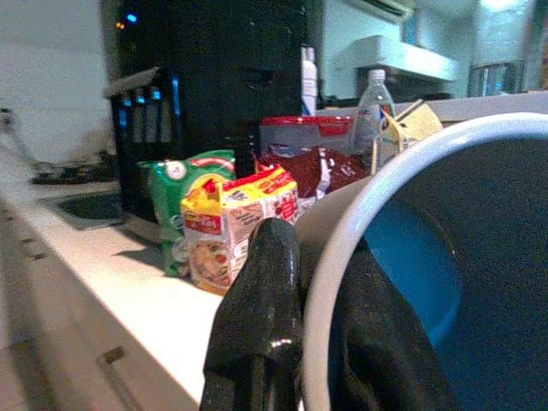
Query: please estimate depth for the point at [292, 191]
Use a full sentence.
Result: The z-distance from the camera to the point at [292, 191] is 0.47 m.
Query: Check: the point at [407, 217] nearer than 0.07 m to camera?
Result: nope
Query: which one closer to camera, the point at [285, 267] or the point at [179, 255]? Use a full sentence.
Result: For the point at [285, 267] versus the point at [179, 255], closer to the camera is the point at [285, 267].
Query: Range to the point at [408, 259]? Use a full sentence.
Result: The range from the camera to the point at [408, 259] is 0.13 m.
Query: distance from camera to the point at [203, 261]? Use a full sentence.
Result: The point at [203, 261] has a depth from the camera of 0.42 m.
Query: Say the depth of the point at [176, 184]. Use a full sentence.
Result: Seen from the camera, the point at [176, 184] lies at a depth of 0.45 m.
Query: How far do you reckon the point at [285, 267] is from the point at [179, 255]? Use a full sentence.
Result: The vector from the point at [285, 267] to the point at [179, 255] has a length of 0.42 m.
